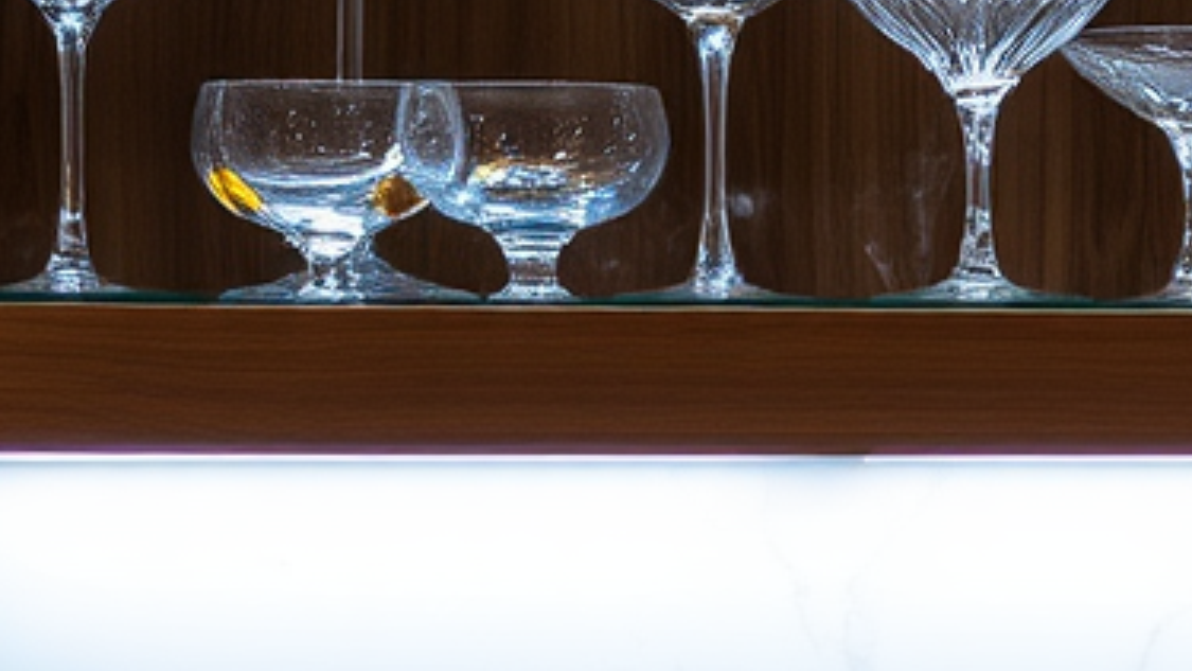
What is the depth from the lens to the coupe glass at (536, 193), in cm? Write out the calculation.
Opposite edges: (404, 154), (668, 154)
Physical size across the view ≈ 11.5 cm
Size in the image = 668 - 404 = 264 px
Focal length ≈ 4120 px
Depth = focal length × physical size / size in the image = 4120 × 11.5 / 264 = 179.5 cm
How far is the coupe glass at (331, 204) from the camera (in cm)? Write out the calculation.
Opposite edges: (222, 291), (468, 291)
Physical size across the view ≈ 10.6 cm
Size in the image = 468 - 222 = 246 px
Depth = focal length × physical size / size in the image = 4120 × 10.6 / 246 = 177.5 cm
